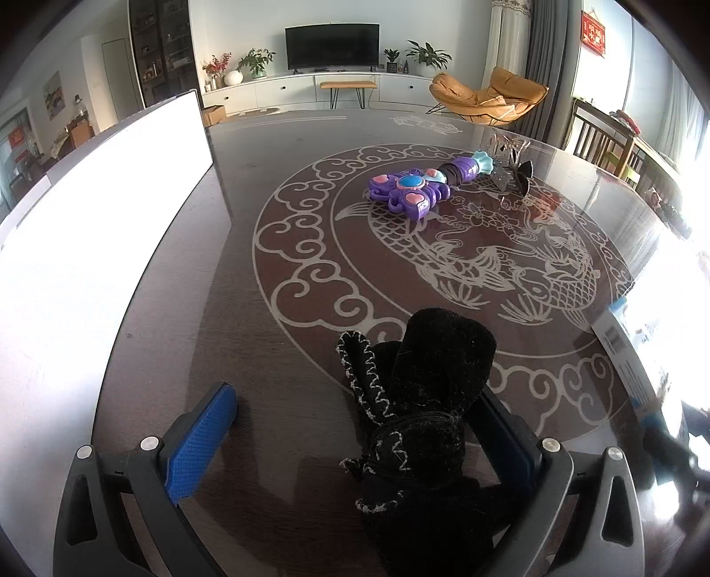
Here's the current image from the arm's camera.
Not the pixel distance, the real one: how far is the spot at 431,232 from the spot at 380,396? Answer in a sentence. They're about 13.7 cm apart.
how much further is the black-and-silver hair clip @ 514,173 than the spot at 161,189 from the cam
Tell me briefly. About 4.9 cm.
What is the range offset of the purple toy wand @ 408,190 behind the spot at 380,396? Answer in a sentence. It's 9.4 cm farther away.
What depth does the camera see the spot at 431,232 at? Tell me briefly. Close to 18.5 cm.
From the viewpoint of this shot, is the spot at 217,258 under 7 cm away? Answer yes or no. No.
